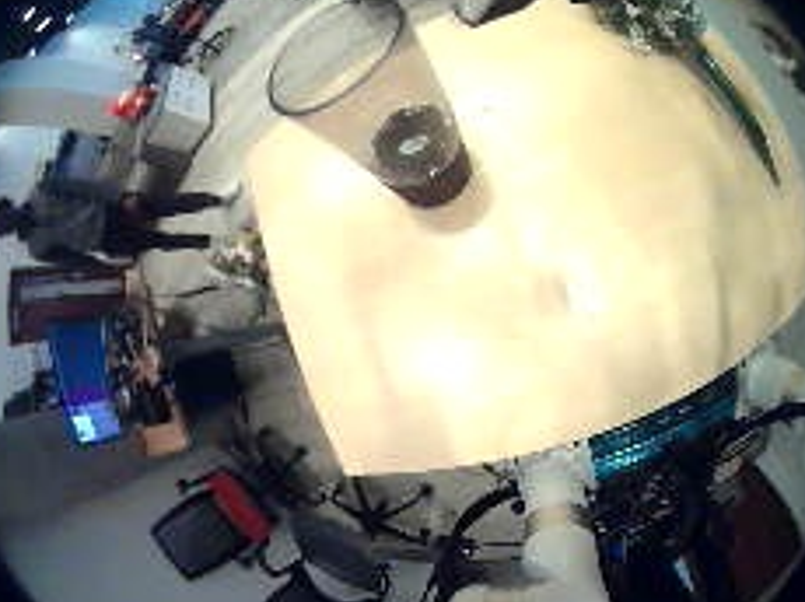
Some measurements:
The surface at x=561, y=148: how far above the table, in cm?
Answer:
0.0 centimeters
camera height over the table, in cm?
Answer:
36.9 centimeters
